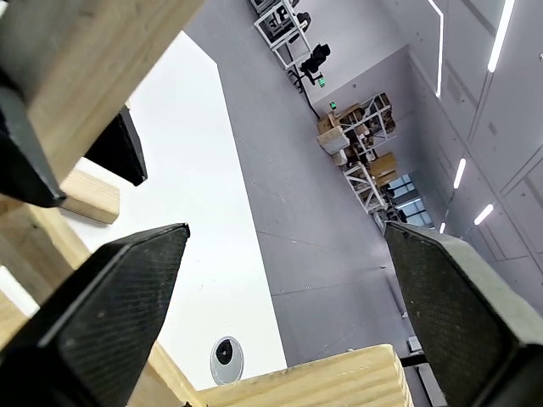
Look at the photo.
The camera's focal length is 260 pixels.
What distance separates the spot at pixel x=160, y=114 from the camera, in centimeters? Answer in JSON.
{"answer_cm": 41.4}
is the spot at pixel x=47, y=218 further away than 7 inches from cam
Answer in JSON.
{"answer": false}
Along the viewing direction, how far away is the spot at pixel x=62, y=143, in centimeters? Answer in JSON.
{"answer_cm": 8.5}
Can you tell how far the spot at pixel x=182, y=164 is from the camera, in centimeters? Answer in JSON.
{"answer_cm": 41.0}
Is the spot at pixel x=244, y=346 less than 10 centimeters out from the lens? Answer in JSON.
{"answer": false}
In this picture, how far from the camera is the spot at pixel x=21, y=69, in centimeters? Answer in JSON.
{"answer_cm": 6.1}
